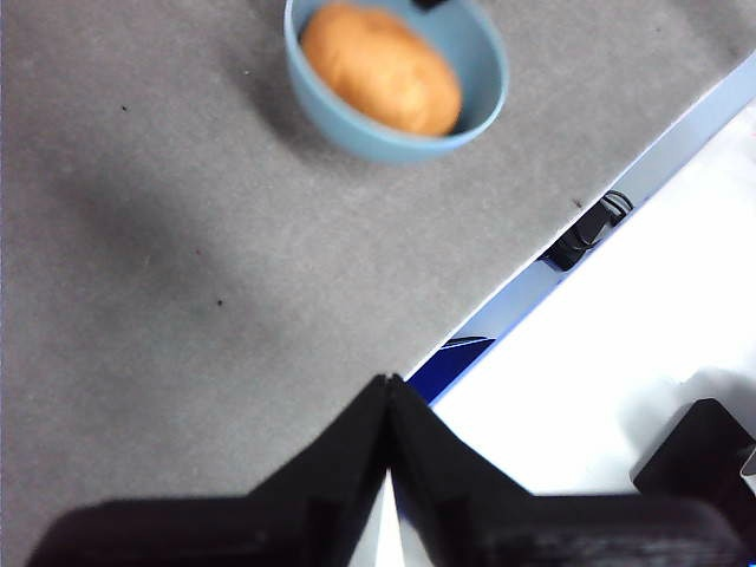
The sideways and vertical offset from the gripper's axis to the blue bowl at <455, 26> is 43 mm to the right and 105 mm up.
